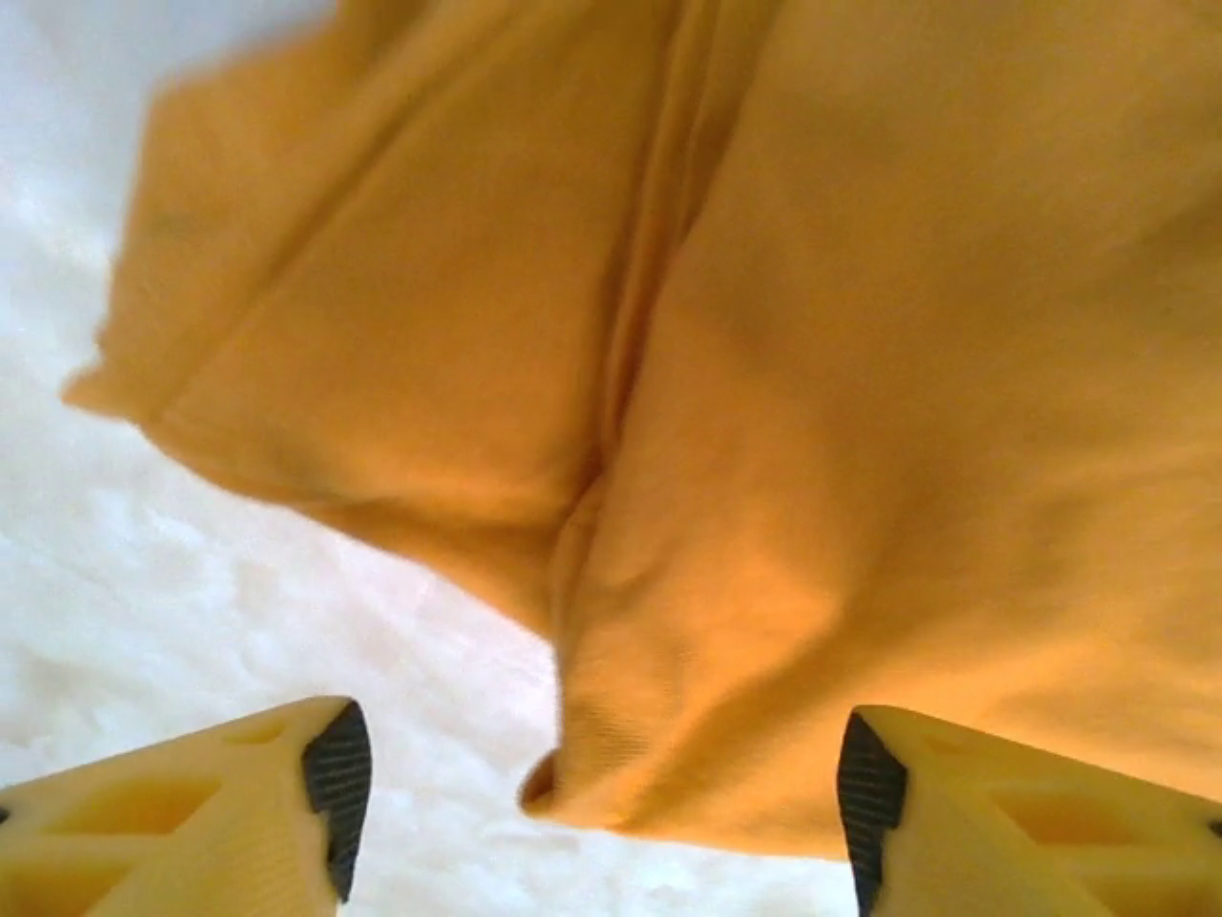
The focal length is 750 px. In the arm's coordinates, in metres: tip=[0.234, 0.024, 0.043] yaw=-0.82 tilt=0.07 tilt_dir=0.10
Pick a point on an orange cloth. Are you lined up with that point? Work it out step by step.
Orange cloth: pixel (766, 339)
Where the gripper would land: (600, 656)
Gap right in the image ≈ 0.022 m
Gap up in the image ≈ 0.044 m
Image right, in the arm's axes = (cos(yaw), sin(yaw)) = (cos(-0.82), sin(-0.82)) = (0.682, -0.731)
Image up, in the arm's axes = (-sin(yaw), cos(yaw)) = (0.731, 0.682)
Move = gap right × image right + gap up × image up = 0.022 × (0.682, -0.731) + 0.044 × (0.731, 0.682) = (0.047, 0.014) m
Goal = tip + move = (0.234, 0.024) + (0.047, 0.014) = (0.281, 0.038) m
Length of the move = √(0.047² + 0.014²) = 0.049 m
Lined up (within 0.02 m)? 0.049 ≥ 0.02, so no
